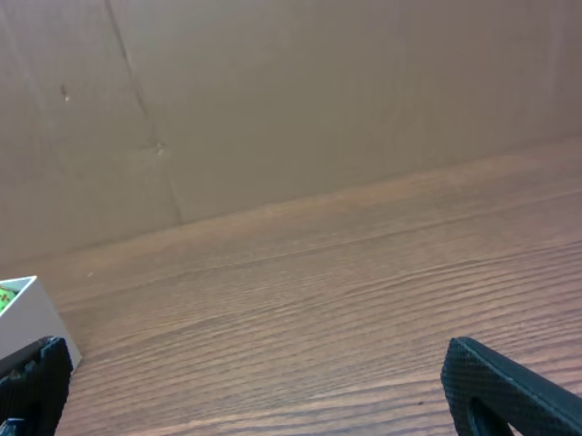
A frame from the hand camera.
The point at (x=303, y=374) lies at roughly 32.4 cm from the camera.
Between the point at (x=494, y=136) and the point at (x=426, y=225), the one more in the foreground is the point at (x=426, y=225).
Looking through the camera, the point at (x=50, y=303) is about 34.8 cm away.
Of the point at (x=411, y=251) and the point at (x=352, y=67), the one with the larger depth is the point at (x=352, y=67).
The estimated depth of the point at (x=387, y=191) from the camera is 60.6 cm.
